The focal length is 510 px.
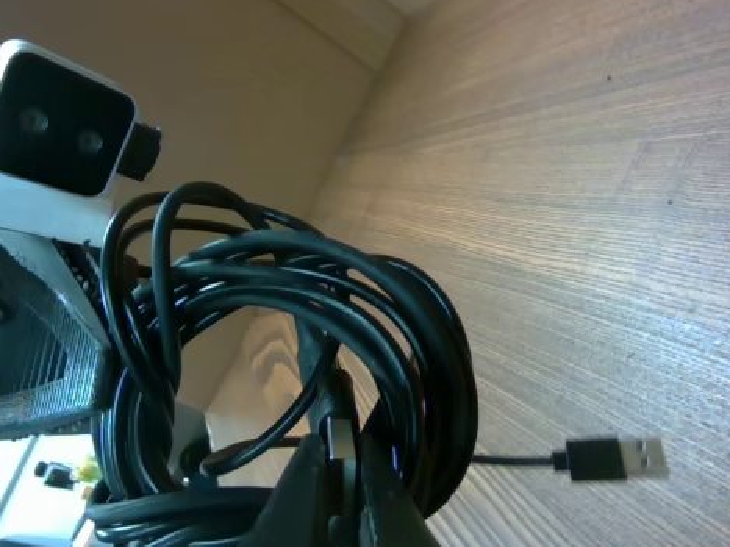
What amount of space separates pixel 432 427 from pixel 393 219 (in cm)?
48.8

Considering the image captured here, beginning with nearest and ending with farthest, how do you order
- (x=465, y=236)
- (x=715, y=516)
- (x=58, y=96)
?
(x=58, y=96) → (x=715, y=516) → (x=465, y=236)

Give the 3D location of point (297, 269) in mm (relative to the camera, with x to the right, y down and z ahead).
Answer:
(-16, -1, 119)

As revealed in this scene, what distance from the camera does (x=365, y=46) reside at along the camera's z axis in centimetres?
88.8

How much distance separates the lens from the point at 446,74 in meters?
0.648

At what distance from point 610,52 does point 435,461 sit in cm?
39.7

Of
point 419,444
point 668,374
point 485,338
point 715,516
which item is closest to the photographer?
point 419,444

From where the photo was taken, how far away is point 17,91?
0.156 m

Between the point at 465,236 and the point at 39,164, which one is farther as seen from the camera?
the point at 465,236

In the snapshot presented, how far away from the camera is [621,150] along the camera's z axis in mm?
344

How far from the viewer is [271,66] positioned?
2.750 feet

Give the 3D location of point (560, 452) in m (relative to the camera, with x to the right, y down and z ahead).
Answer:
(0.106, 0.098, 0.280)

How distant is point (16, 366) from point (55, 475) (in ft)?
8.043

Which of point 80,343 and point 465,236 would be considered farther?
point 465,236

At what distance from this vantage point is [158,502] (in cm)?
10.4

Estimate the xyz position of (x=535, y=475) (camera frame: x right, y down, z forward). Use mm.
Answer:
(96, 115, 291)

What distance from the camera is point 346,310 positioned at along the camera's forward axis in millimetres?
115

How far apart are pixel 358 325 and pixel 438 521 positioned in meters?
0.274

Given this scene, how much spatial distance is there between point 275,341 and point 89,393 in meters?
0.641

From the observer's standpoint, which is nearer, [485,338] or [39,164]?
[39,164]

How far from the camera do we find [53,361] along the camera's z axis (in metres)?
0.128

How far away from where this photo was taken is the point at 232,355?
896mm

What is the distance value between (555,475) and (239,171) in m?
0.707
